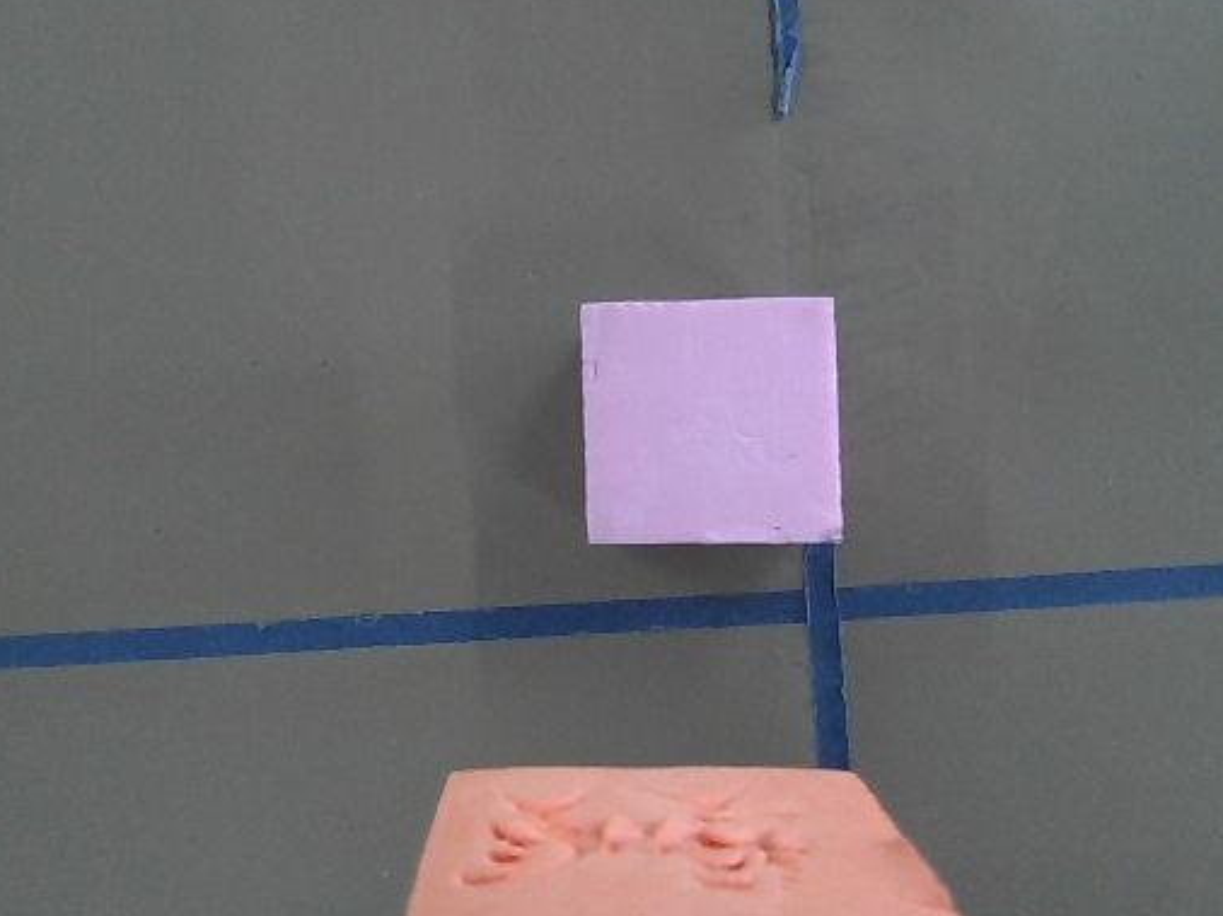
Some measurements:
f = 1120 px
Could you tell me the width of the pink block at (x=711, y=395)? Answer in a sentence.
To fit around the pink block at (x=711, y=395), the fingers should spread 6.1 cm.
